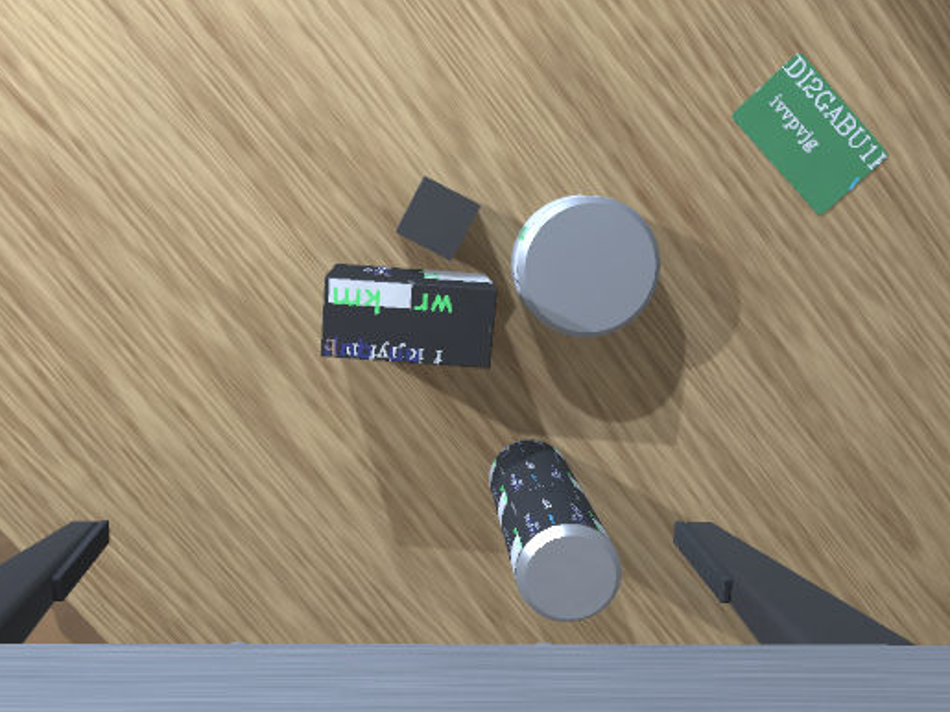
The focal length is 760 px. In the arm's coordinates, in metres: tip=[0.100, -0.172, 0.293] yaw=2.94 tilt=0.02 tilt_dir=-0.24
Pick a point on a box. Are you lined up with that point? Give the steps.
Box: at (408, 316)
Spot straight below the gripper: (402, 302)
Error right in the picture ≈ 0.004 m
Error up in the picture ≈ -0.007 m
Picture right, in the arm's axes = (cos(yaw), sin(yaw)) = (cos(2.94), sin(2.94)) = (-0.980, 0.200)
Picture up, in the arm's axes = (-sin(yaw), cos(yaw)) = (-0.200, -0.980)
Move = error right · picture right + error up · picture up = 0.004 · (-0.980, 0.200) + (-0.007) · (-0.200, -0.980) = (-0.003, 0.008) m
New position = tip + move = (0.100, -0.172) + (-0.003, 0.008) = (0.097, -0.164) m
Length of the move = √((-0.003)² + 0.008²) = 0.009 m
Lined up (within 0.02 m)? 0.009 < 0.02, so yes
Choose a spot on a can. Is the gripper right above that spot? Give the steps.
Can: at (585, 264)
Spot straight below the gripper: (402, 302)
Error right in the picture ≈ 0.108 m
Error up in the picture ≈ 0.018 m
Picture right, in the arm's axes = (cos(yaw), sin(yaw)) = (cos(2.94), sin(2.94)) = (-0.980, 0.200)
Picture up, in the arm's axes = (-sin(yaw), cos(yaw)) = (-0.200, -0.980)
Move = error right · picture right + error up · picture up = 0.108 · (-0.980, 0.200) + 0.018 · (-0.200, -0.980) = (-0.109, 0.004) m
New position = tip + move = (0.100, -0.172) + (-0.109, 0.004) = (-0.009, -0.168) m
Length of the move = √((-0.109)² + 0.004²) = 0.109 m
Lined up (within 0.02 m)? 0.109 ≥ 0.02, so no
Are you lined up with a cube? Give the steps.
Cube: at (438, 218)
Spot straight below the gripper: (402, 302)
Error right in the picture ≈ 0.020 m
Error up in the picture ≈ 0.045 m
Picture right, in the arm's axes = (cos(yaw), sin(yaw)) = (cos(2.94), sin(2.94)) = (-0.980, 0.200)
Picture up, in the arm's axes = (-sin(yaw), cos(yaw)) = (-0.200, -0.980)
Move = error right · picture right + error up · picture up = 0.020 · (-0.980, 0.200) + 0.045 · (-0.200, -0.980) = (-0.029, -0.040) m
New position = tip + move = (0.100, -0.172) + (-0.029, -0.040) = (0.071, -0.212) m
Length of the move = √((-0.029)² + (-0.040)²) = 0.049 m
Lined up (within 0.02 m)? 0.049 ≥ 0.02, so no
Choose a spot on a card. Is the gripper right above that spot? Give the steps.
Card: at (808, 133)
Spot straight below the gripper: (402, 302)
Error right in the picture ≈ 0.248 m
Error up in the picture ≈ 0.096 m
Picture right, in the arm's axes = (cos(yaw), sin(yaw)) = (cos(2.94), sin(2.94)) = (-0.980, 0.200)
Picture up, in the arm's axes = (-sin(yaw), cos(yaw)) = (-0.200, -0.980)
Move = error right · picture right + error up · picture up = 0.248 · (-0.980, 0.200) + 0.096 · (-0.200, -0.980) = (-0.262, -0.044) m
New position = tip + move = (0.100, -0.172) + (-0.262, -0.044) = (-0.162, -0.216) m
Length of the move = √((-0.262)² + (-0.044)²) = 0.266 m
Lined up (within 0.02 m)? 0.266 ≥ 0.02, so no
